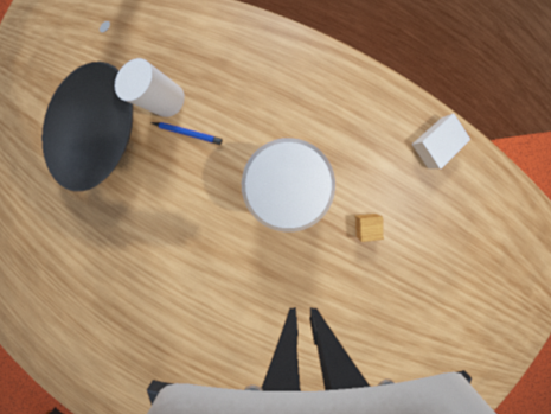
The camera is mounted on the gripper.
How far is the block @ (369, 227) from where the picture was taken, in inches? Format: JSON
=> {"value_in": 11.4}
How far is the spot at (506, 369) from where the picture was taken, in inches? Format: JSON
=> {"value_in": 13.0}
How far is the can @ (288, 184) from where the picture was taken, in inches? Format: JSON
=> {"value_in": 8.2}
How far is the bowl @ (85, 127) from where the picture was taken, in inches? Format: JSON
=> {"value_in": 12.6}
How far is the cylinder @ (148, 88) from where the picture was taken, in inches? Format: JSON
=> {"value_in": 9.0}
How far is the spot at (352, 221) from where the picture was taken, in inches? Format: JSON
=> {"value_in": 12.5}
